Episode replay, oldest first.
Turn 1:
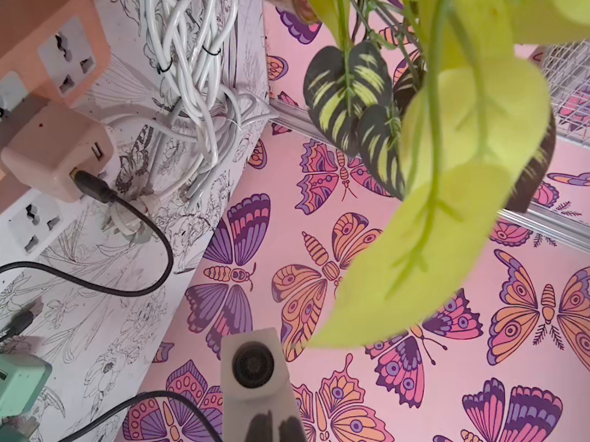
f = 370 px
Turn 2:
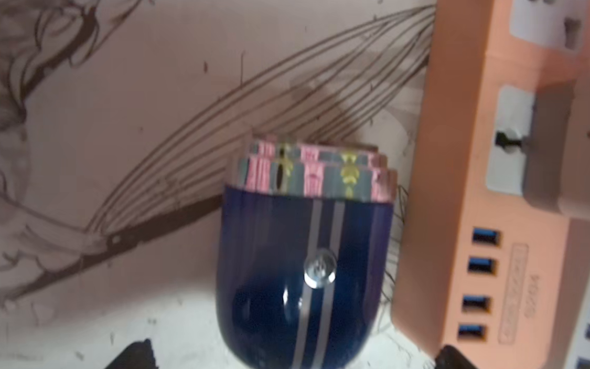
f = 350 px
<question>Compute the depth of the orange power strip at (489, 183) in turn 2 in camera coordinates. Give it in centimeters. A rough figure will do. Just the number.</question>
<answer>12</answer>
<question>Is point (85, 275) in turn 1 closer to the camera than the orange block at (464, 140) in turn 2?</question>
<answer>no</answer>
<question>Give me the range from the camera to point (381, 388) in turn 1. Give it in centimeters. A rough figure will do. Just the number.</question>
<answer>68</answer>
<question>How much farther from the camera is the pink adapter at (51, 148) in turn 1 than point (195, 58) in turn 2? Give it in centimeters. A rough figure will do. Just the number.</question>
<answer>6</answer>
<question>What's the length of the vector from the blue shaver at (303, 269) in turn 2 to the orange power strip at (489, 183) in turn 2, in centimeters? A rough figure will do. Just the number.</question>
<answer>7</answer>
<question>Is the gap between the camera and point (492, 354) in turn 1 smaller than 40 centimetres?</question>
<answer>no</answer>
